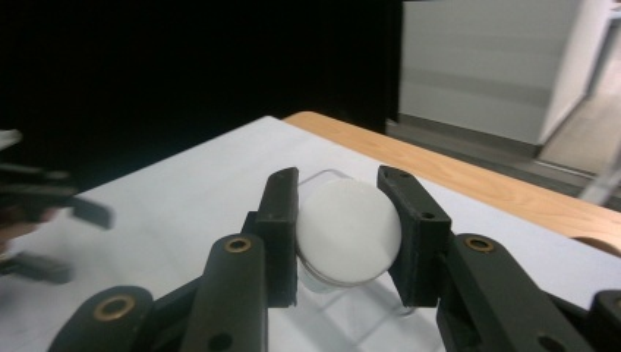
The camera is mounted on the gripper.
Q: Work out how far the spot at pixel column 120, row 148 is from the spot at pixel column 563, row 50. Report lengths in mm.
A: about 1623 mm
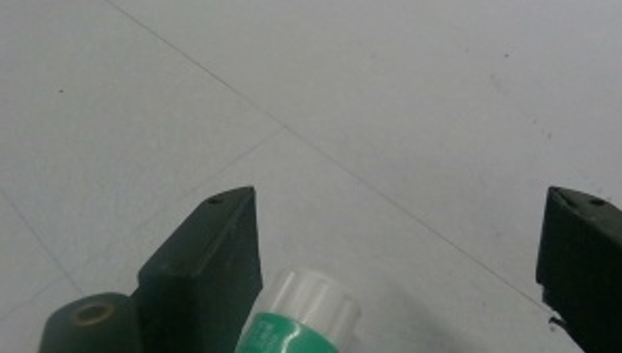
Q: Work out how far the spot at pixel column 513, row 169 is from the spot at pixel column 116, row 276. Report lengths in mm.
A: about 146 mm
